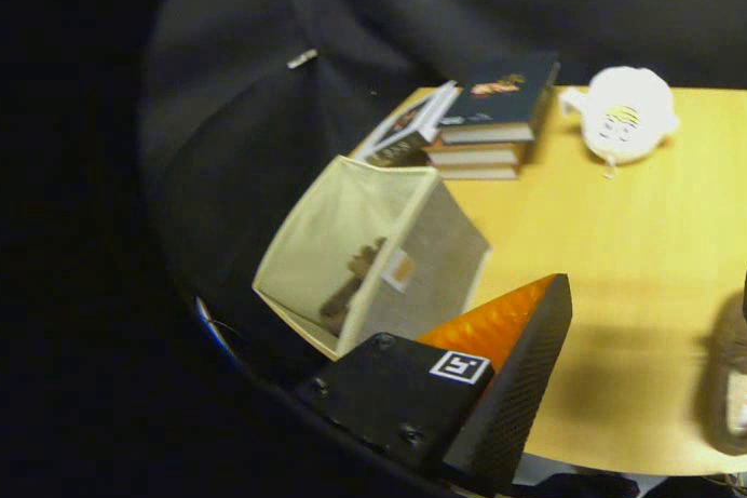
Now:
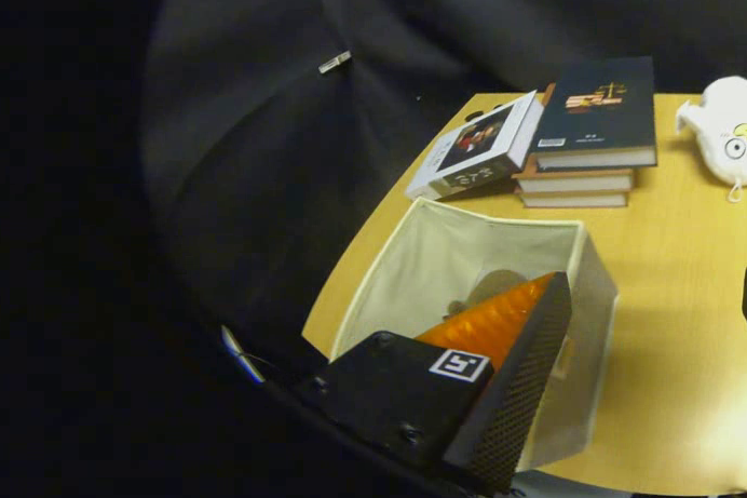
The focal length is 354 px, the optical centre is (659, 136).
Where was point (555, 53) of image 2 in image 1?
[483, 51]
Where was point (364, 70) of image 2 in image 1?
[327, 66]
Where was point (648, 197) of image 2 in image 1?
[535, 171]
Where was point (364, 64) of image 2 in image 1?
[327, 61]
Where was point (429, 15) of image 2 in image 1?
[382, 17]
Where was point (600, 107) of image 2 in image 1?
[499, 93]
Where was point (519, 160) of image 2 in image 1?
[429, 136]
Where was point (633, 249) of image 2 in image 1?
[514, 215]
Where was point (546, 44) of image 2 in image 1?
[478, 43]
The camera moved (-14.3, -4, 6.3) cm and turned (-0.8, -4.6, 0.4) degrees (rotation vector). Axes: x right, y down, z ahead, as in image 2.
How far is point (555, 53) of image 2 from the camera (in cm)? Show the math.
In image 1: (483, 51)
Lens distortion: too large to triangulate
Estimated depth ≈ 79.5 cm
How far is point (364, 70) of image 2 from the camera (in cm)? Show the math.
In image 1: (327, 66)
Lens distortion: too large to triangulate
Estimated depth ≈ 75.1 cm
